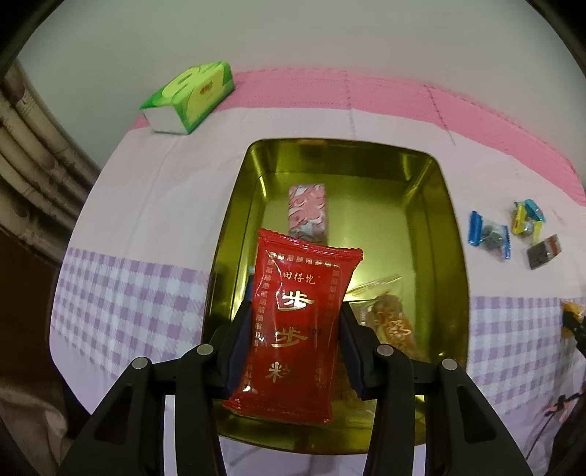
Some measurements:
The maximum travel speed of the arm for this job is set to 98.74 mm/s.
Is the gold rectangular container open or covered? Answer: The gold rectangular container is open.
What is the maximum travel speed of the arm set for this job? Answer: 98.74 mm/s
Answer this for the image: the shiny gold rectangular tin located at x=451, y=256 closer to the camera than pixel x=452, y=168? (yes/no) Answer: yes
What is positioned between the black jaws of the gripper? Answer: A glossy red packet with Chinese characters is between the jaws.
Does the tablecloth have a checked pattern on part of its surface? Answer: Yes, it does.
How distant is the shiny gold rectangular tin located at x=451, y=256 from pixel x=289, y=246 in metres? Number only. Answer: 0.129
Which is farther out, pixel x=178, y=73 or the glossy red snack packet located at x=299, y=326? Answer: pixel x=178, y=73
